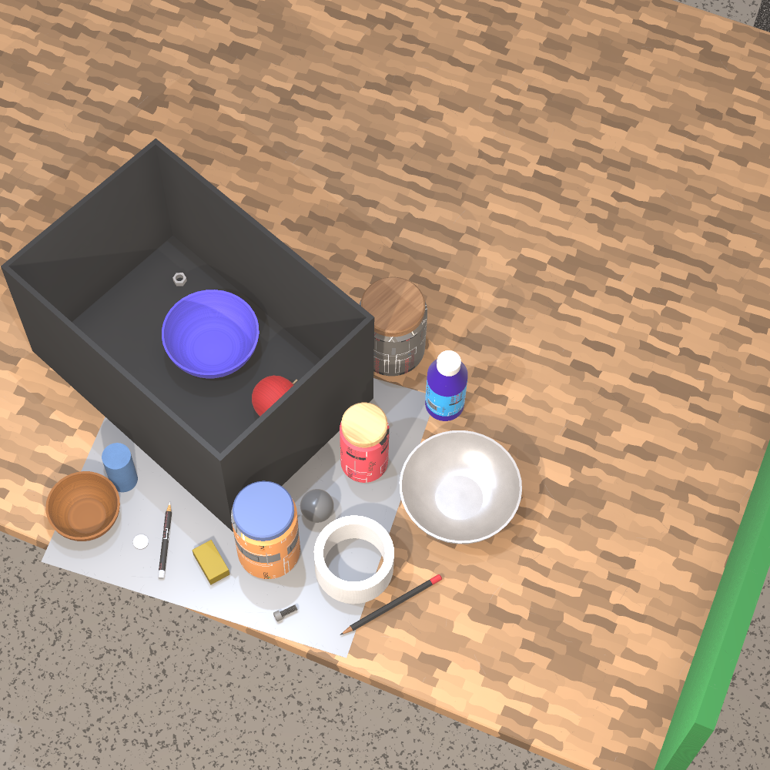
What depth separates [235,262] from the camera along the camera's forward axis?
7.198ft

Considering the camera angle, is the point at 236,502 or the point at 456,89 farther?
the point at 456,89

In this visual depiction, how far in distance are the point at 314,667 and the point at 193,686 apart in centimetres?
21.8

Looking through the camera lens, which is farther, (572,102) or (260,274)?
(572,102)

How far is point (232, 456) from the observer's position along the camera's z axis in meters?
1.930

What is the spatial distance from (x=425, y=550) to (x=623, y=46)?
853 mm

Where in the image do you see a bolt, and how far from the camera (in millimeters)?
(284, 612), 2050 millimeters

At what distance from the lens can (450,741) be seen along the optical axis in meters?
2.923

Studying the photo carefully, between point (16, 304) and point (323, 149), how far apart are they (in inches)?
20.49

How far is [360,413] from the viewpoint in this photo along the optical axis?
204.9 centimetres

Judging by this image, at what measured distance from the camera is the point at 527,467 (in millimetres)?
2152

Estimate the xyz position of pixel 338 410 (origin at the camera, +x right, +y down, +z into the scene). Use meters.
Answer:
(-0.059, 0.032, 2.115)

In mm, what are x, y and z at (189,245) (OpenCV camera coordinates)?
(-268, -192, 2278)

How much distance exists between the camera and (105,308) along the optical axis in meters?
2.247

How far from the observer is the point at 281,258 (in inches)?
81.29

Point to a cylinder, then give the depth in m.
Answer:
(119, 467), 2.065 m

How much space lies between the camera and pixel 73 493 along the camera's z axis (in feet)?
6.935

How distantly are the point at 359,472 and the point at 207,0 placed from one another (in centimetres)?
82.3
